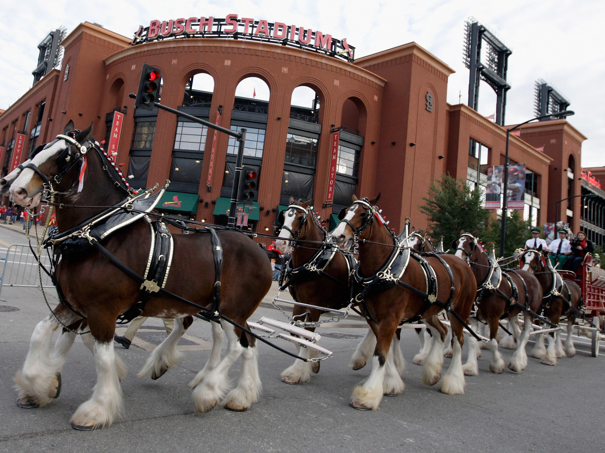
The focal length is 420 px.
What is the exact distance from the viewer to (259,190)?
29.7 meters

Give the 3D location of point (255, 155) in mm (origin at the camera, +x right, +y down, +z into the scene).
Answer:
(-3411, -5147, 30394)

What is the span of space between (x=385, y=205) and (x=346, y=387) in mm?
28050

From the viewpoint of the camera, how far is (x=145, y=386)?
15.5 ft

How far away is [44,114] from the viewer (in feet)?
139

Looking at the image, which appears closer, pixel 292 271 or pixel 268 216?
pixel 292 271

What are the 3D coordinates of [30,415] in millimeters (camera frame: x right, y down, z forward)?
(-2313, 1613, 3546)

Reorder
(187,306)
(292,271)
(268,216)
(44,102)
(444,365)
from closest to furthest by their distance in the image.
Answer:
(187,306), (292,271), (444,365), (268,216), (44,102)

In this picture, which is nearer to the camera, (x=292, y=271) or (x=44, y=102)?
(x=292, y=271)

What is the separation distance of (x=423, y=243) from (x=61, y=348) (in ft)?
22.8

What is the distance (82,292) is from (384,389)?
3.92 m

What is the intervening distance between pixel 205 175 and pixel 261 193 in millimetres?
4176

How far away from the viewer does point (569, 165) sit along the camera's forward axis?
5508 centimetres

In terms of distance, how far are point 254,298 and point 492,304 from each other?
207 inches

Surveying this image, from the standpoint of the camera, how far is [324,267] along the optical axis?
6.17 meters

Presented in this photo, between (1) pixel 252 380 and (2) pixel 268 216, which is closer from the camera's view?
(1) pixel 252 380

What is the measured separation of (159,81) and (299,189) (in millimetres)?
20660

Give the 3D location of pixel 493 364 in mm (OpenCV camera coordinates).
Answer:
(3488, 2517, 7760)

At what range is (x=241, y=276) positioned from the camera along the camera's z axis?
177 inches

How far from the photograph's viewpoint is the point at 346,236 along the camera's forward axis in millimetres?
5340

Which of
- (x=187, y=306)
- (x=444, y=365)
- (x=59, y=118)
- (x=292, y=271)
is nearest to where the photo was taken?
(x=187, y=306)

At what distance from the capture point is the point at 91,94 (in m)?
35.6

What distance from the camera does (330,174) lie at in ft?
99.7
